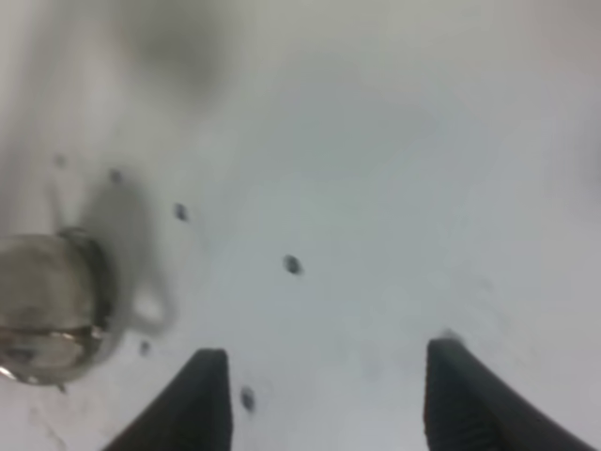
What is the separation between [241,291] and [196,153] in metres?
0.094

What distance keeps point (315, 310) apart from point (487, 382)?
191 mm

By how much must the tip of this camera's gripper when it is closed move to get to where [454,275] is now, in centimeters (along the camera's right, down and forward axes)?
(6.2, -1.1, 12.4)

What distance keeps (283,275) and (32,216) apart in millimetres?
258

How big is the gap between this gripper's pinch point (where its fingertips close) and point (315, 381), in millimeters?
166

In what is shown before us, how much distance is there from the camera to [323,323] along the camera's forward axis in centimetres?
28.1

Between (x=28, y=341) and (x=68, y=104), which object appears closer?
(x=28, y=341)

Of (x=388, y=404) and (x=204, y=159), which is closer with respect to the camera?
(x=388, y=404)

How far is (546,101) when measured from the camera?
0.229 metres

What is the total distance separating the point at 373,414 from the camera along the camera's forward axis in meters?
0.260

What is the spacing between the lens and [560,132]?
22.4cm

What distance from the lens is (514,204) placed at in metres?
0.232

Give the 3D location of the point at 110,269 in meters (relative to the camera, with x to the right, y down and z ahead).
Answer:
(-0.127, 0.027, 0.383)

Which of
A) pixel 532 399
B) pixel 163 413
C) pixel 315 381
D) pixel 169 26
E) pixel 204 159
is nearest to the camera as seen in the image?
pixel 163 413

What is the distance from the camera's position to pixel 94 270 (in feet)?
1.197

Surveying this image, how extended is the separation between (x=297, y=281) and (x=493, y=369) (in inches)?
4.15

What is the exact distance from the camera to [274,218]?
0.307m

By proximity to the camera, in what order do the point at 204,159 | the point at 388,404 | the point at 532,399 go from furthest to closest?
the point at 204,159, the point at 388,404, the point at 532,399

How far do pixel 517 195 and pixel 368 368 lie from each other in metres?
0.102

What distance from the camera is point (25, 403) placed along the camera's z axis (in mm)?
434

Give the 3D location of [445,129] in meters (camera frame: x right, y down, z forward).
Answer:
(0.066, -0.045, 0.253)

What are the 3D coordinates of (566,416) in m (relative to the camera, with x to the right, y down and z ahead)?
(0.100, 0.070, 0.213)

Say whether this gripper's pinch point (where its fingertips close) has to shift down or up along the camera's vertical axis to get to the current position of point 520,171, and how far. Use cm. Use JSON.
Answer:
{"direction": "up", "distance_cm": 5.4}

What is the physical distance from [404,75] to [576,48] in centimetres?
7.4

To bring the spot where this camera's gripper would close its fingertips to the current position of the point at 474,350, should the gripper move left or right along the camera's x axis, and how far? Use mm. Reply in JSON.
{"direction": "right", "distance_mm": 68}

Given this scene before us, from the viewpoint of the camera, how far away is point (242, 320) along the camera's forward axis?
12.29 inches
